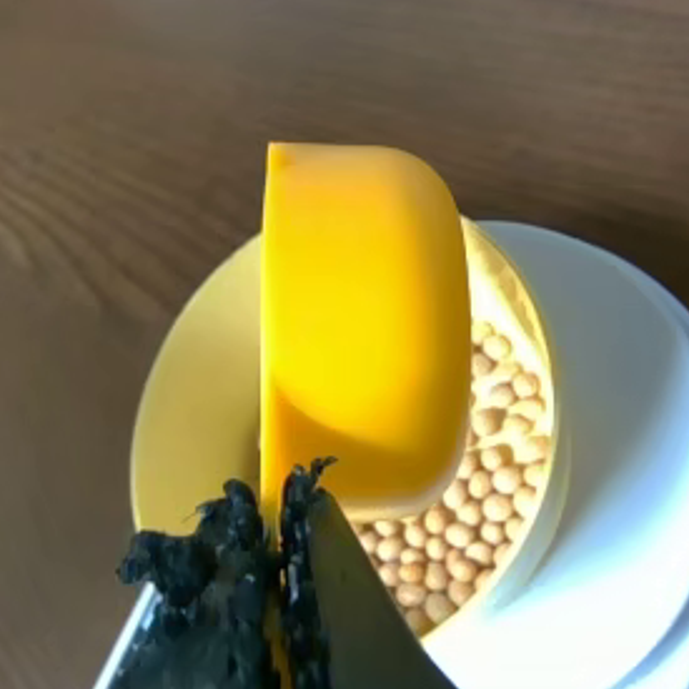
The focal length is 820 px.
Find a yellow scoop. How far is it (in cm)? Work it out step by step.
Location: (364, 259)
Opposite edges: (365, 149), (365, 517)
Size in pixels = 517 - 149 = 368 px
Actual size ≈ 5.5 cm
Depth = focal length · actual size / size in pixels = 820 · 5.5 / 368 = 12.3 cm
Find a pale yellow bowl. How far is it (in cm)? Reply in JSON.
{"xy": [196, 429], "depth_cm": 24.2}
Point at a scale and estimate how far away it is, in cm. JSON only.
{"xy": [587, 650], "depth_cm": 18.4}
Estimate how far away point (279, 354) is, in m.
0.11
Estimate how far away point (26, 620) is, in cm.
33.8
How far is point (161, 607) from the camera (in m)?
0.07
